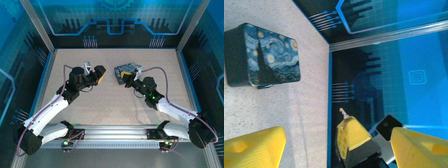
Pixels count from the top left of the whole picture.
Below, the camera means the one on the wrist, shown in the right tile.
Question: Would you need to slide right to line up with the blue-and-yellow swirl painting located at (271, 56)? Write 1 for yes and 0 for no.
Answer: 0

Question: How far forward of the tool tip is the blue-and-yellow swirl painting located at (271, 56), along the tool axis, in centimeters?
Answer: 24.9

